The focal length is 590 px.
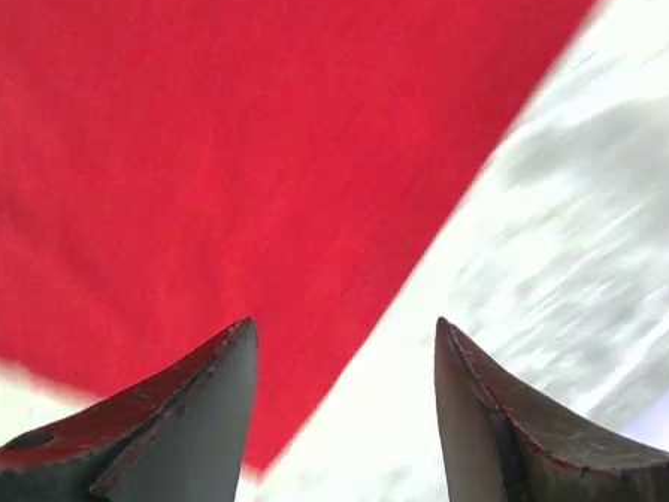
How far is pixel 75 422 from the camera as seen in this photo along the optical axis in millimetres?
86

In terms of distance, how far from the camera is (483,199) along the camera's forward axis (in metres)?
0.272

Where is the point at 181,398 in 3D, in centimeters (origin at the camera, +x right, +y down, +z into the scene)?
(-2.4, 2.3, 9.4)

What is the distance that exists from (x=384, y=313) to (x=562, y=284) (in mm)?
92

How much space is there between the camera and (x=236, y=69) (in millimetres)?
244

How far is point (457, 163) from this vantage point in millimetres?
262

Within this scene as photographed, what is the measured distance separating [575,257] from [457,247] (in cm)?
6.0

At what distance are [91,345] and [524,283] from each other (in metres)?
0.233

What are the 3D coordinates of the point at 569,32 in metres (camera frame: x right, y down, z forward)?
(0.095, -0.088, 0.232)

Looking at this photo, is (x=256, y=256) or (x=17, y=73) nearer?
(x=17, y=73)

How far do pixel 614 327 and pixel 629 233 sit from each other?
58 millimetres

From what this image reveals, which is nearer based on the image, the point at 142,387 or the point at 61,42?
the point at 142,387

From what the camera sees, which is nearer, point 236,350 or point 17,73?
point 236,350

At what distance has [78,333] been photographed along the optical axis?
31.9cm

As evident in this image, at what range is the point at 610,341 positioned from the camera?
0.313 metres

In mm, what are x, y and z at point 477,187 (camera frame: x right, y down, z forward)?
(66, -29, 268)

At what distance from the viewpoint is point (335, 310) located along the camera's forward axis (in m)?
0.306

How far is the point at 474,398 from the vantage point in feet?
0.302

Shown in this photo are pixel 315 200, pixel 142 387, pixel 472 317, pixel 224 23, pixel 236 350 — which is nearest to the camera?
pixel 142 387

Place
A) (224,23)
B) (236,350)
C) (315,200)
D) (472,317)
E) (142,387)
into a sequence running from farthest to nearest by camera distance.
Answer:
(472,317) → (315,200) → (224,23) → (236,350) → (142,387)

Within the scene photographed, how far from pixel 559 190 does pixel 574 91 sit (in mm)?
46

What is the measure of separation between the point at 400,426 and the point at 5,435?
0.788 feet

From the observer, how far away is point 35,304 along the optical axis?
1.016ft
